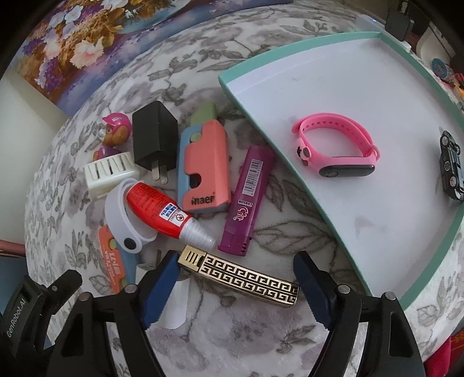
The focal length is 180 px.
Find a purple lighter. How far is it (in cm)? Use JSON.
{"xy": [246, 200], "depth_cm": 12.2}
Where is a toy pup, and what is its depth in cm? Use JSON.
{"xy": [114, 133], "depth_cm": 15.1}
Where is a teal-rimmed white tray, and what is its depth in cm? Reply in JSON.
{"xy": [333, 214], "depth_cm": 11.4}
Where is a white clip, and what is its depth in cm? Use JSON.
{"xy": [110, 172], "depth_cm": 12.3}
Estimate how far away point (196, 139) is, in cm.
13.0
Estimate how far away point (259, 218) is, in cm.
12.8
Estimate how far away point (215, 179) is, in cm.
11.9
